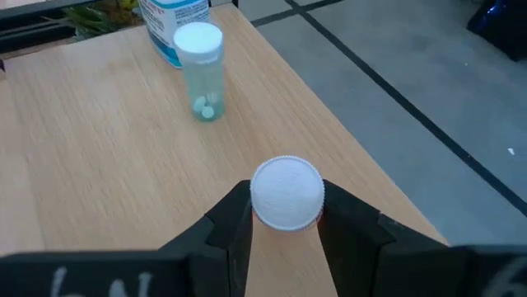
Which statement about distance from the camera is false: the pale green bottle at (202, 78) is nearer or the white cap at (286, 191) is nearer? the pale green bottle is nearer
With a horizontal ruler's zero at the left edge of the photo, which has the larger reading, the white cap at (286, 191) or the pale green bottle at (202, 78)? the white cap
Facing the camera, which way do I nudge the white cap at (286, 191) so it gets nearer the pale green bottle at (202, 78), my right or left? right
Would a student be correct in claiming the camera is closer to the pale green bottle at (202, 78) than to the white cap at (286, 191)? no
